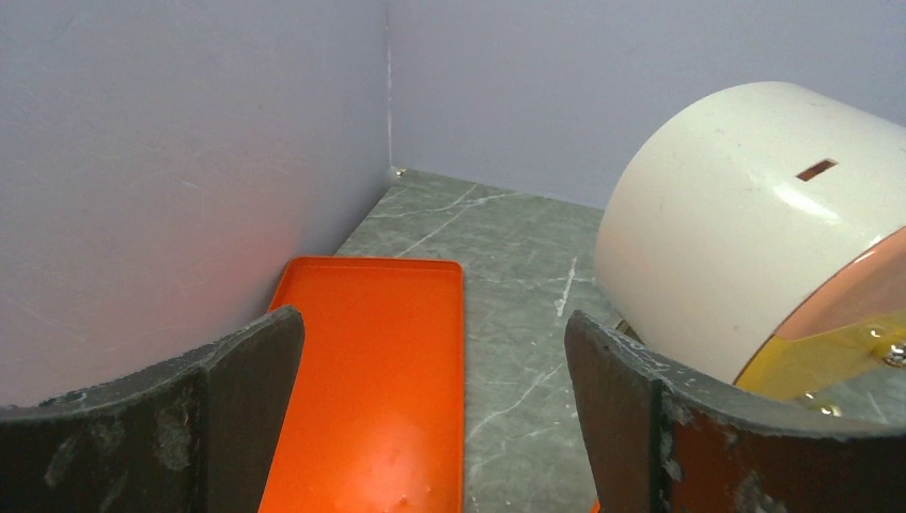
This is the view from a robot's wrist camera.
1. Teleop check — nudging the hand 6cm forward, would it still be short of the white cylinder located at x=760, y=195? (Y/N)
Y.
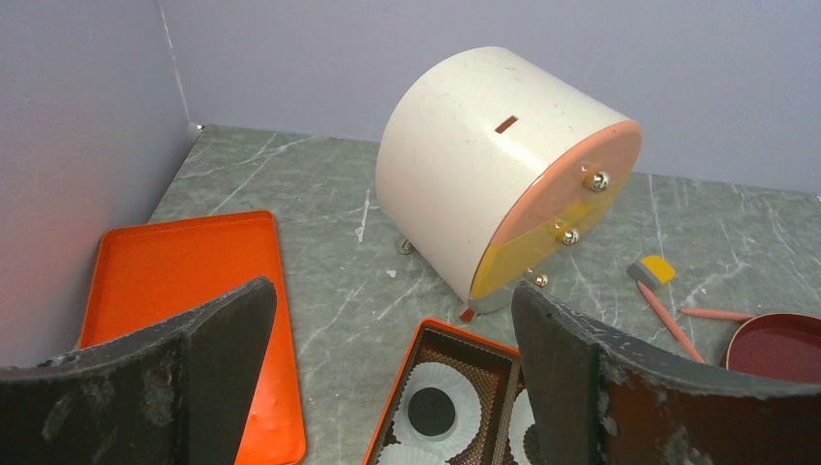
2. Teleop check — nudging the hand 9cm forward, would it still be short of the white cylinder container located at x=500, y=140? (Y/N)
Y.
